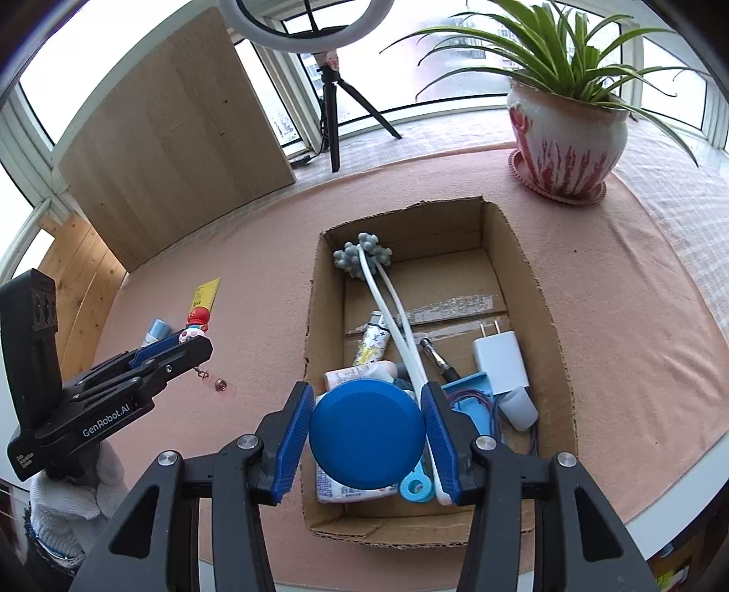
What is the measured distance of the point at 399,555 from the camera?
0.156 m

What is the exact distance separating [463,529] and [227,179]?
586 millimetres

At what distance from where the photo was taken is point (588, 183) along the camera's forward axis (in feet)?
0.736

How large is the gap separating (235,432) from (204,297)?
218mm

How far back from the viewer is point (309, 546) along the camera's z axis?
17.5 cm

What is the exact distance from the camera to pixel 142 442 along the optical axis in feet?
0.907

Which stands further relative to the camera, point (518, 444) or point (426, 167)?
point (426, 167)

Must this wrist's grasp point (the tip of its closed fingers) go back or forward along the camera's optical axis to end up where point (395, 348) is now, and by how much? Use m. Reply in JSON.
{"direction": "forward", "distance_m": 0.110}

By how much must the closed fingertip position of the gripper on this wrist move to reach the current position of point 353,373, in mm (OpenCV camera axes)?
(-10, 5, 70)

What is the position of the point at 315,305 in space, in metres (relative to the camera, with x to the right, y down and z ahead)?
(-0.040, -0.009, 0.221)

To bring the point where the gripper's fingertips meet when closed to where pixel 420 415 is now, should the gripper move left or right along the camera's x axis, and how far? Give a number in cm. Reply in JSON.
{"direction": "right", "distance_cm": 2.0}

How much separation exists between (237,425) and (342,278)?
0.615ft

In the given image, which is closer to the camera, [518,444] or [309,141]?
[518,444]

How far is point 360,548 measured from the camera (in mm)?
166

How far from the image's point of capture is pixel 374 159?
0.426 m

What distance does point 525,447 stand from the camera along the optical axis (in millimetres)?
165

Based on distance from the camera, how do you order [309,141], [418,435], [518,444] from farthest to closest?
[309,141], [518,444], [418,435]

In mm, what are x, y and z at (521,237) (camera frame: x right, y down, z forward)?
(169, -86, 264)

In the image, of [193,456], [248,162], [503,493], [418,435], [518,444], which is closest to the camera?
[503,493]

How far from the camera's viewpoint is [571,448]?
116 millimetres

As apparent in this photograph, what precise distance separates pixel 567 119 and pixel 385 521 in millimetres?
387

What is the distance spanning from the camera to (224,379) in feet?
0.935

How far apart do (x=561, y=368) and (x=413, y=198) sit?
277mm

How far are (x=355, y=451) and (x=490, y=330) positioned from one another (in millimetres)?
169

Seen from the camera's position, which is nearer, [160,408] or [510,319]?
[510,319]

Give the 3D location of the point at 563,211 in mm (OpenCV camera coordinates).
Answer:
(240, -127, 263)

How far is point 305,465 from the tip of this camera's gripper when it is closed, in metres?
0.075
